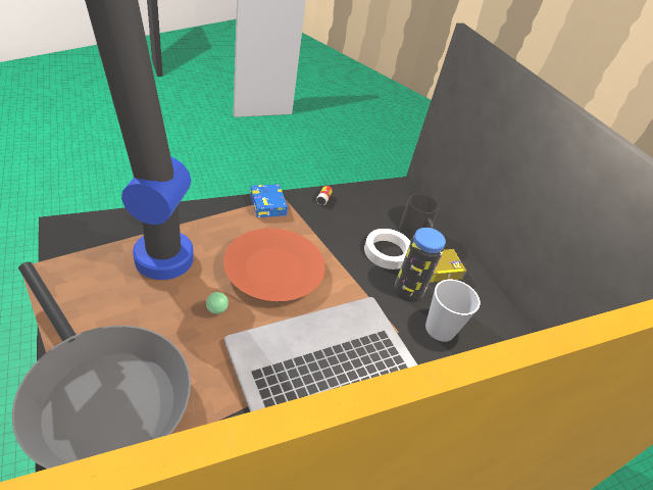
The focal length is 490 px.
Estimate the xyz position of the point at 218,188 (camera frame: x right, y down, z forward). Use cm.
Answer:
(-52.9, -27.8, 240.0)

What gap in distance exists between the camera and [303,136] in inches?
113.26

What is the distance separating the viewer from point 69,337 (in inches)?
30.41

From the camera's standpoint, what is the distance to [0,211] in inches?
80.96

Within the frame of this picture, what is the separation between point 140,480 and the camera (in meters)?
0.218

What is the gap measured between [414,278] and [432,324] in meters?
0.094

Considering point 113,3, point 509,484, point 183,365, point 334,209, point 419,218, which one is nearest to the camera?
point 509,484

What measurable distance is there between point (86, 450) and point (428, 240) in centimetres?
65.0

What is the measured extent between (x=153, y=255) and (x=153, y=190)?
174mm

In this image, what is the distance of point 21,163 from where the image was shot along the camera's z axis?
2300 mm

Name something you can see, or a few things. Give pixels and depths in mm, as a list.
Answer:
- plate (273, 264): 1013 mm
- pan (97, 389): 760 mm
- box (268, 200): 1126 mm
- ball (216, 302): 879 mm

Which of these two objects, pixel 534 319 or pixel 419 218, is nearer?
pixel 534 319

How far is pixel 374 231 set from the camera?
43.82 inches

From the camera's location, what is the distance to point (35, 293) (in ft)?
2.640

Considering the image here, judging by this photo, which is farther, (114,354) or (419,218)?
(419,218)

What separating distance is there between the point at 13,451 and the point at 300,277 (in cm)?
106.3

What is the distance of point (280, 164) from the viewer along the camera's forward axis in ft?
8.621

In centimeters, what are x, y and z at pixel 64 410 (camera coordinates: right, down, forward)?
(-39.0, 24.7, 72.9)
